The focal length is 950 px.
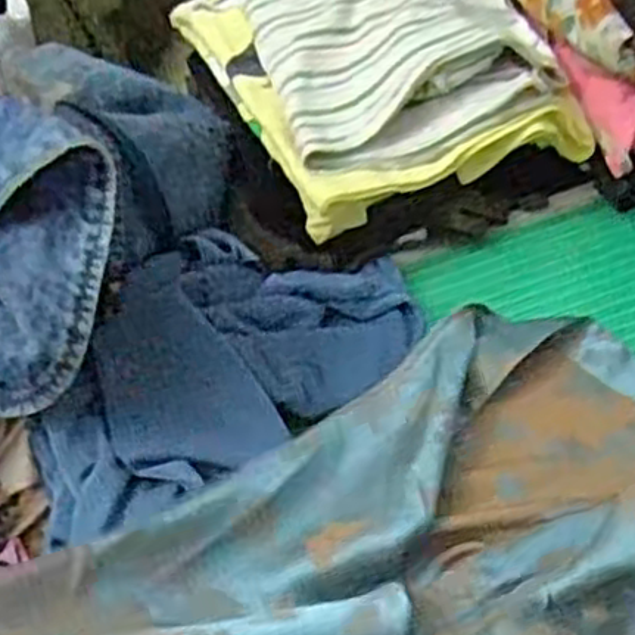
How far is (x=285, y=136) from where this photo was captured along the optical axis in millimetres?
691

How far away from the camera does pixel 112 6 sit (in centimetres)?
89.1

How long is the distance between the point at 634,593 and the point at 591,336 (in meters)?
0.200

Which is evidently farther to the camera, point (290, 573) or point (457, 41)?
point (457, 41)

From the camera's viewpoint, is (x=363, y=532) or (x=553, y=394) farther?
(x=553, y=394)

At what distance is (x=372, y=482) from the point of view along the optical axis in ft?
1.870

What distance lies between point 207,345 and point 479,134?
238mm

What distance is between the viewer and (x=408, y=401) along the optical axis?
60.8cm

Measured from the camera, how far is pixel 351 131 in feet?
2.230

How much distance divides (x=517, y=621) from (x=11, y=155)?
1.190 ft

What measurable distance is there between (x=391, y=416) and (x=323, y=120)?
217 mm

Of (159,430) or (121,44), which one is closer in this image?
(159,430)

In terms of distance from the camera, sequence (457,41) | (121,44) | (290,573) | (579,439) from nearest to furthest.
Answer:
(290,573) → (579,439) → (457,41) → (121,44)

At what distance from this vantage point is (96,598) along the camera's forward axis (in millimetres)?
482

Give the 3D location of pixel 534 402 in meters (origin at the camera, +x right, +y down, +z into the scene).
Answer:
(0.146, 0.058, 0.629)

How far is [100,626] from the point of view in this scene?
478mm

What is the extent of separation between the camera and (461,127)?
68.1cm

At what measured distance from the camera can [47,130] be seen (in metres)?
0.527

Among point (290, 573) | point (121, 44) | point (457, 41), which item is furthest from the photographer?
point (121, 44)

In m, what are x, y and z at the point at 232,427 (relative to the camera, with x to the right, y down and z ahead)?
(-0.052, 0.070, 0.592)

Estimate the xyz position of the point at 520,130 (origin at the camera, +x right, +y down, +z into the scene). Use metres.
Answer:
(0.141, -0.125, 0.679)

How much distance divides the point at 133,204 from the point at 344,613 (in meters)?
0.308

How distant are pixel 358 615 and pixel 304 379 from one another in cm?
18.8
